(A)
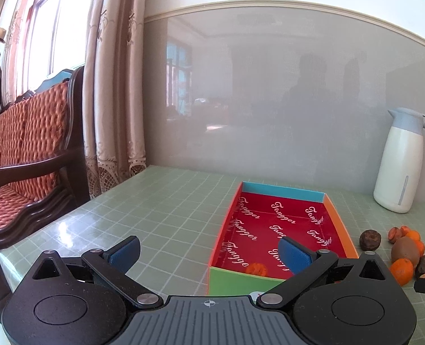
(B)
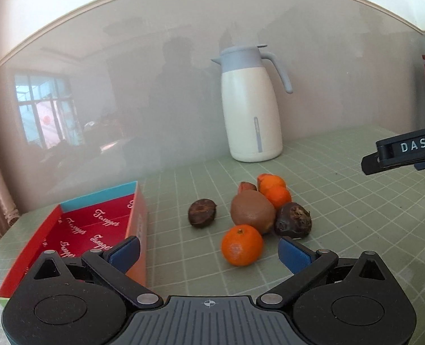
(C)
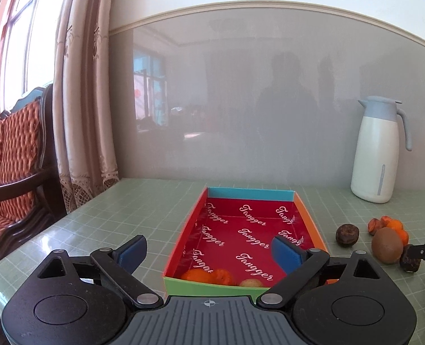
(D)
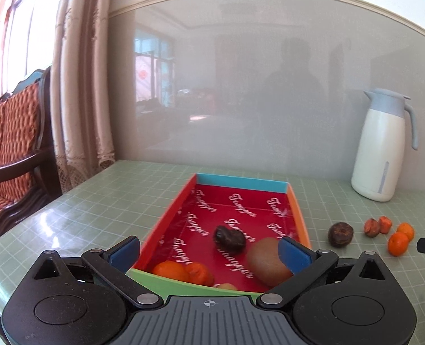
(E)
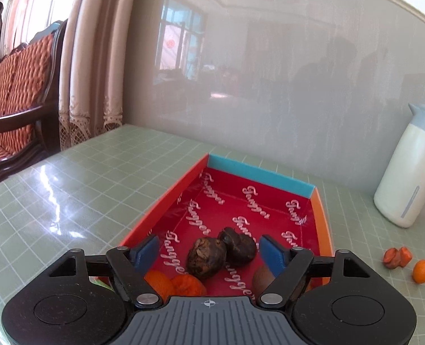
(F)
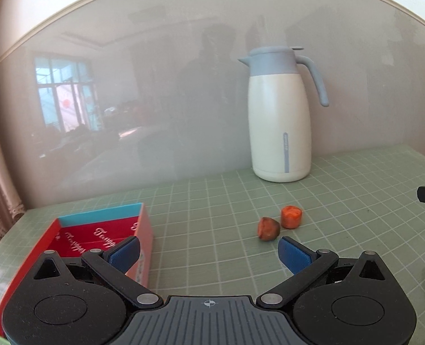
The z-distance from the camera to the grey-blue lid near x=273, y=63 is 33.6 cm.
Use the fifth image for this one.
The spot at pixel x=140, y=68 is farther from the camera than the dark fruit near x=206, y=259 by 38.7 cm.
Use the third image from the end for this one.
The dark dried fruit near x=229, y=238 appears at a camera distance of 24.6 cm.
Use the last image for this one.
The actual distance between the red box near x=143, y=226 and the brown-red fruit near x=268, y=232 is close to 16.1 cm.
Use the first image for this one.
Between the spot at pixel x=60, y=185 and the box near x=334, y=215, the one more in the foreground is the box near x=334, y=215.
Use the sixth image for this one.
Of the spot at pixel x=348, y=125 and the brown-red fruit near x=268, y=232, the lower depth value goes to the brown-red fruit near x=268, y=232.
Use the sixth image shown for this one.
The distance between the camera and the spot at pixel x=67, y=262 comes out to 7.7 cm.
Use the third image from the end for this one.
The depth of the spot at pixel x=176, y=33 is 51.9 cm.
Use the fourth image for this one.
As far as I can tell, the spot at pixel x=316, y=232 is 30.8 cm from the camera.
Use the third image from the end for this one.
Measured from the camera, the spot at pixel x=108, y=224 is 31.2 cm away.
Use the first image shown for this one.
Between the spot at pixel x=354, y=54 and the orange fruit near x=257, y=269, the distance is 61.3 cm.
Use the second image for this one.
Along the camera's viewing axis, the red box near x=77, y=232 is 31.4 cm out.
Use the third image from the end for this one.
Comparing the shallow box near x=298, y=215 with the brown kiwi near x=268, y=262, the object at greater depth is the shallow box.
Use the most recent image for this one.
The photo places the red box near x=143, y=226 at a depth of 26.1 cm.
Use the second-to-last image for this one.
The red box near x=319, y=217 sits 22.4 cm from the camera.
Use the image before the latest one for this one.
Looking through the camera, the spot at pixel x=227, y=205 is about 29.9 cm away.
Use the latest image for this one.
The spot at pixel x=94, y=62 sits 41.3 cm from the camera.
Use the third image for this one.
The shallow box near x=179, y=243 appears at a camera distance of 22.2 cm.
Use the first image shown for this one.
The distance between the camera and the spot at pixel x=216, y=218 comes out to 37.4 cm.
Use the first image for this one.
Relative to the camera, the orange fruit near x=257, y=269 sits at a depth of 22.0 cm.
